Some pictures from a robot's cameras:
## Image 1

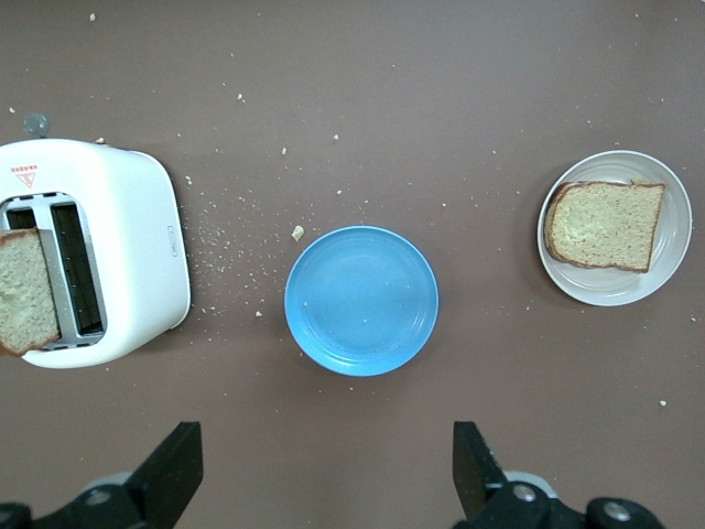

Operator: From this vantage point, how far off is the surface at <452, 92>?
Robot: 53.7 cm
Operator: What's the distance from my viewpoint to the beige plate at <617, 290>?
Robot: 56.4 cm
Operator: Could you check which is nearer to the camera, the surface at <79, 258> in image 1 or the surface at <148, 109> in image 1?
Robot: The surface at <79, 258> in image 1
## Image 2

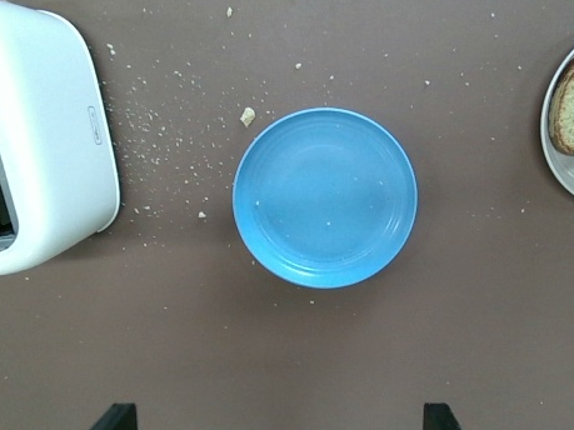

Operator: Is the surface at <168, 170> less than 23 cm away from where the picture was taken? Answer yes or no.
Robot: No
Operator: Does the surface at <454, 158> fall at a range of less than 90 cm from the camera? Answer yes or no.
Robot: Yes
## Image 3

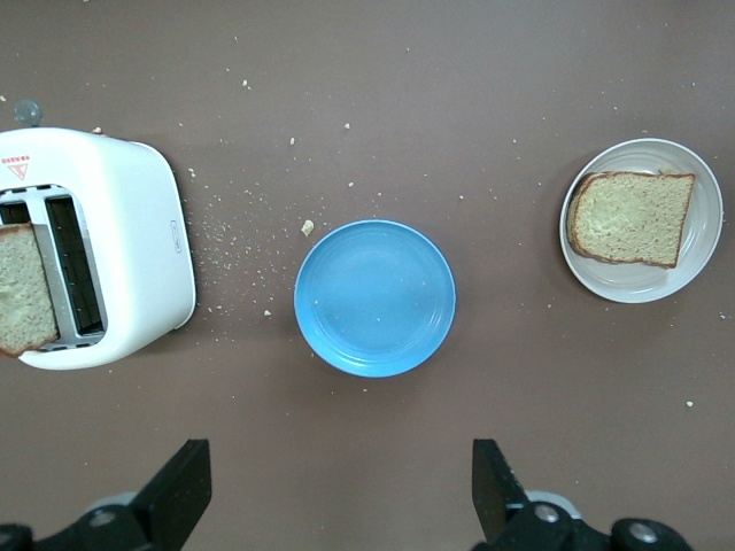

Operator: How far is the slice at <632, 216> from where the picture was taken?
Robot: 53.5 cm
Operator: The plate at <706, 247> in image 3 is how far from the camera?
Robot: 54.1 cm
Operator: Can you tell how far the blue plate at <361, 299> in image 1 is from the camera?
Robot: 56.9 cm
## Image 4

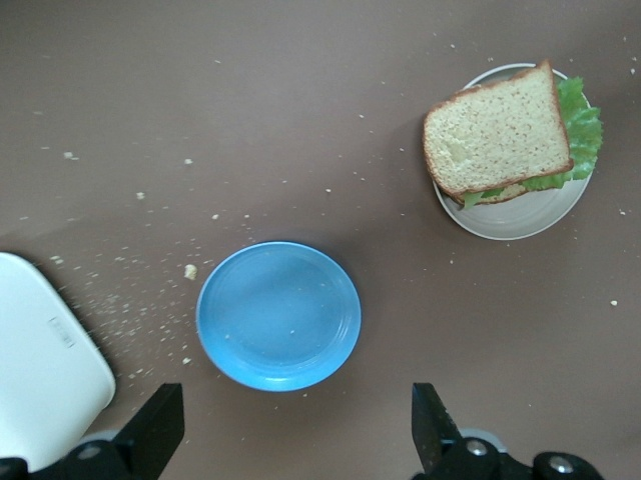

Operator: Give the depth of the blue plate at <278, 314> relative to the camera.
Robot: 48.9 cm
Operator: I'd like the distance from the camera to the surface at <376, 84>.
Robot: 43.7 cm
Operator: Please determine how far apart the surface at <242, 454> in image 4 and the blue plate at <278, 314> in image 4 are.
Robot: 22.3 cm
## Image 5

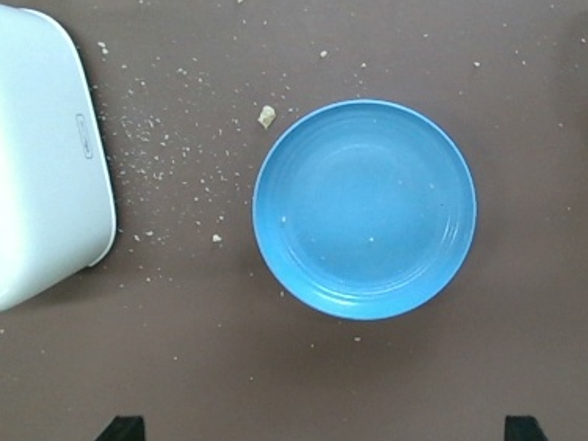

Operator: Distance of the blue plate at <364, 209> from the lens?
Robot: 55.4 cm
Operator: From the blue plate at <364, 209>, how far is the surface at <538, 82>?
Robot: 19.6 cm
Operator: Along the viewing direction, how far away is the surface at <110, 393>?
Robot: 61.9 cm
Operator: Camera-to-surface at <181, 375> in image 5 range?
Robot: 60.9 cm
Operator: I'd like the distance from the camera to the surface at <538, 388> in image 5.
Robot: 57.7 cm
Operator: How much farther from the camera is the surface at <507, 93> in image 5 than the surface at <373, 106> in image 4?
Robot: 8.5 cm
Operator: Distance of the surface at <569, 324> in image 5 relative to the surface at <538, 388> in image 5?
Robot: 7.1 cm
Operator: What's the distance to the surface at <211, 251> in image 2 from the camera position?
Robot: 56.7 cm
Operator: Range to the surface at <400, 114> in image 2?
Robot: 52.0 cm
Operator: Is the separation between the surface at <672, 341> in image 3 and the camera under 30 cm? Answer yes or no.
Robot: No
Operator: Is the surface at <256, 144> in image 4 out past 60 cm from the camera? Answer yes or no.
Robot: No
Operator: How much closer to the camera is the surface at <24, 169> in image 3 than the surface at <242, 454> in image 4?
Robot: 16.1 cm
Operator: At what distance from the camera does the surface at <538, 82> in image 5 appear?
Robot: 52.4 cm
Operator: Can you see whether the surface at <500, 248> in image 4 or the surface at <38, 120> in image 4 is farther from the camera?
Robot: The surface at <500, 248> in image 4
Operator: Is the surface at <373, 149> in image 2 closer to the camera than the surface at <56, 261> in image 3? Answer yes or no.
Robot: No
